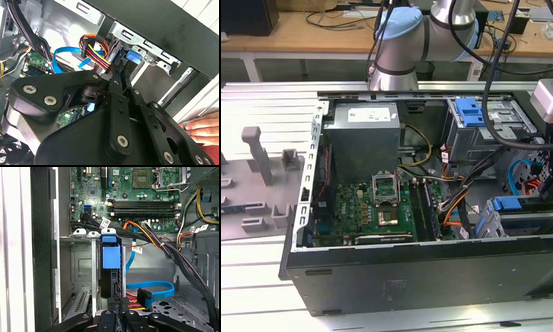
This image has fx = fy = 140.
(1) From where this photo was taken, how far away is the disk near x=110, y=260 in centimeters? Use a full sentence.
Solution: The distance between the lens and the disk near x=110, y=260 is 16.4 centimeters.
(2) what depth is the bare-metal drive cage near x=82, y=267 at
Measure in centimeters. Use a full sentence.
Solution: The distance between the lens and the bare-metal drive cage near x=82, y=267 is 31.6 centimeters.
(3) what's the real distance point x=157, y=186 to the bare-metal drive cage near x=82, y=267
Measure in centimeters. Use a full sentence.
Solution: Taking depth into account, point x=157, y=186 and the bare-metal drive cage near x=82, y=267 are 24.9 centimeters apart.
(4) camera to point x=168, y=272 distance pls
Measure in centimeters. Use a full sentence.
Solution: In camera coordinates, point x=168, y=272 has a depth of 33.1 centimeters.
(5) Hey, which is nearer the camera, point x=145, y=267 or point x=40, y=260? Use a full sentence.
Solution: Between point x=145, y=267 and point x=40, y=260, the one that comes first in depth is point x=40, y=260.
